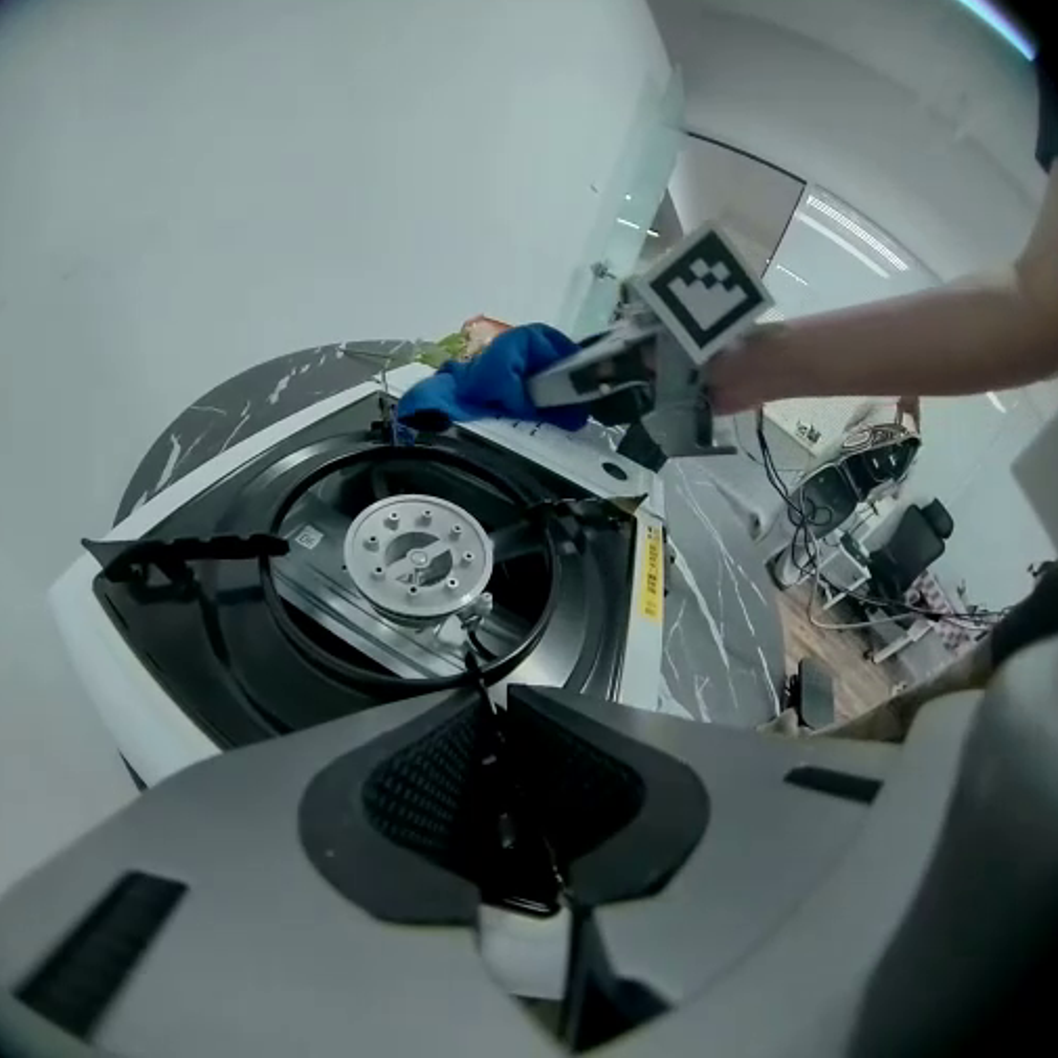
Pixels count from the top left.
Side to side, the width of the round burner is about 6.7 cm.
